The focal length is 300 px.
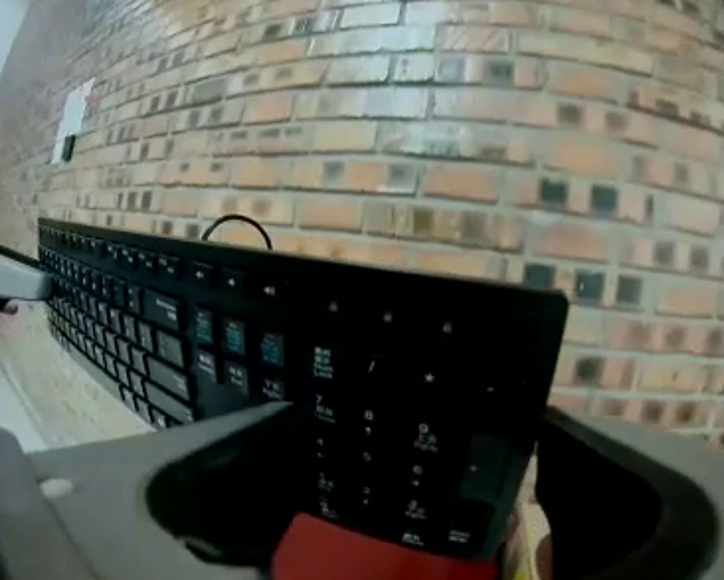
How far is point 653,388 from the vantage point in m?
0.31

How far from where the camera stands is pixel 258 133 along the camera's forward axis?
1.666 feet

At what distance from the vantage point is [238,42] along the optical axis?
52.1 centimetres

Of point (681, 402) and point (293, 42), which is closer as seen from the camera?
point (681, 402)

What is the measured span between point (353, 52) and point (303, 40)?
0.12m

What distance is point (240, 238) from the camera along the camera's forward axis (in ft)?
1.76

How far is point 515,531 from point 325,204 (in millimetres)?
593

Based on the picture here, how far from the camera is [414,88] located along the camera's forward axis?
0.40 metres

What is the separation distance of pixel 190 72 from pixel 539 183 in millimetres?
786

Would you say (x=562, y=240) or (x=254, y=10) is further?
(x=254, y=10)

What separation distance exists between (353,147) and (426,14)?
27.2 cm

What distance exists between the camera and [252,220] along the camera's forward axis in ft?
1.69

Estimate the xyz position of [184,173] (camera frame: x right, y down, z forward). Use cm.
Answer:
(-38.5, -23.7, 58.4)

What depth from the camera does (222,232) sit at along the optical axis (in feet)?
1.81

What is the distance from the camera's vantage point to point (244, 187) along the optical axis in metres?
0.53

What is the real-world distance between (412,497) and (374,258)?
0.37 meters

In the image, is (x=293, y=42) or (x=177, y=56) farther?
(x=177, y=56)

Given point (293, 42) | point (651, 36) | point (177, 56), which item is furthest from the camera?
point (177, 56)

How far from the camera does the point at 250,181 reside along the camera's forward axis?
0.52 meters

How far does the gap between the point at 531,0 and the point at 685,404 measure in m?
0.71

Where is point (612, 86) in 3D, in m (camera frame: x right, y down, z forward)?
(0.363, -0.305, 0.288)

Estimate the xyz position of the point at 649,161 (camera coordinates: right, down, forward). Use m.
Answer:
(0.407, -0.181, 0.283)

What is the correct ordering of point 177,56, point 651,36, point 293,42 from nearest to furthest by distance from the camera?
point 651,36, point 293,42, point 177,56
